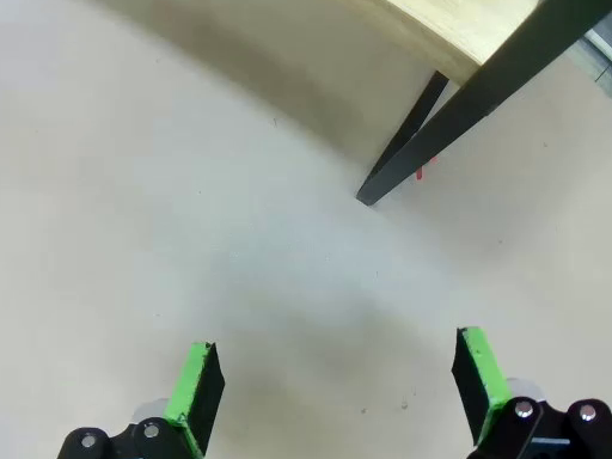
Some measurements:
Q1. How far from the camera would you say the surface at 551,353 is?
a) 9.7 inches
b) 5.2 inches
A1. a) 9.7 inches

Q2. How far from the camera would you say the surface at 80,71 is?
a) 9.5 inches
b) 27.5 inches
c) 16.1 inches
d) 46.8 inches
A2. a) 9.5 inches

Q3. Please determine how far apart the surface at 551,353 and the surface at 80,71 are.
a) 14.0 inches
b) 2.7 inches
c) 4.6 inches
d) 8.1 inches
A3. a) 14.0 inches

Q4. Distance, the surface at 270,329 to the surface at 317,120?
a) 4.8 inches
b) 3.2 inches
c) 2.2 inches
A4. a) 4.8 inches

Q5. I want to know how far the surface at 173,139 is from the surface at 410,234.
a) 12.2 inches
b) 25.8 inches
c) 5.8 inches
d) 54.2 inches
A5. c) 5.8 inches

